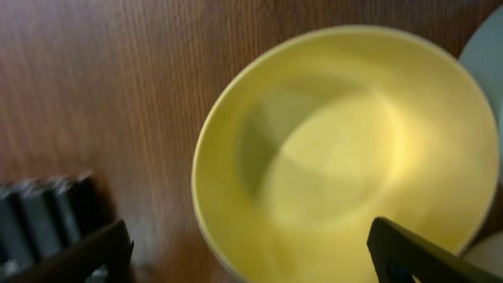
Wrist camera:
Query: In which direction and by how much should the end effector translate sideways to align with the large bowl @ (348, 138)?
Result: 2.2 in right.
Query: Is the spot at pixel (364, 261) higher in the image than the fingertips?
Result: No.
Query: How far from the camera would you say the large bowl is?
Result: That's 5.7 in.
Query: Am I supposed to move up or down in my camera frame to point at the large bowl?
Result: The gripper should go up.
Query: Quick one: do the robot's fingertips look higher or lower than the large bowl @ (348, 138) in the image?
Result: In the image, the robot's fingertips appear lower than the large bowl @ (348, 138).
